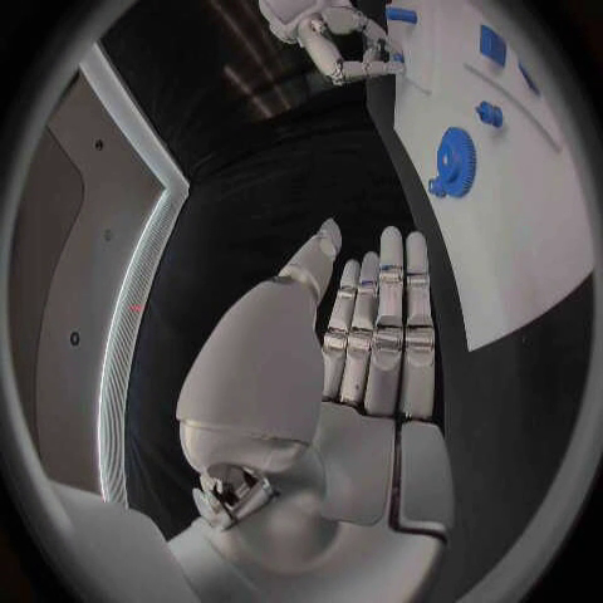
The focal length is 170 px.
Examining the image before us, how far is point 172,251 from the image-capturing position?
3.700 ft

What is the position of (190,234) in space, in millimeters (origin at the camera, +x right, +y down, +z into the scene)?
(-908, -426, 1125)

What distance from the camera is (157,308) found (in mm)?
951

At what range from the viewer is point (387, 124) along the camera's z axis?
1.033 feet

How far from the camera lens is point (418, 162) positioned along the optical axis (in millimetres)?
211

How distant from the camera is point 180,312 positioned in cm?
86.4

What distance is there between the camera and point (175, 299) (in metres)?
0.919

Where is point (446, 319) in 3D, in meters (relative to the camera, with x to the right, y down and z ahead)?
(0.203, 0.022, 0.189)

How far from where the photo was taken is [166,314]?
2.950 ft

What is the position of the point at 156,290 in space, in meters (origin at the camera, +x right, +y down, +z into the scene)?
(-1.162, -0.063, 1.023)

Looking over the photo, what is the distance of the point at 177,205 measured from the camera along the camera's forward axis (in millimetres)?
1322

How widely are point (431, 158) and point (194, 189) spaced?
203.0 cm

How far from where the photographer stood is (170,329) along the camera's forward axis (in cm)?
84.5

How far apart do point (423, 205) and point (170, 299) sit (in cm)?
133.1
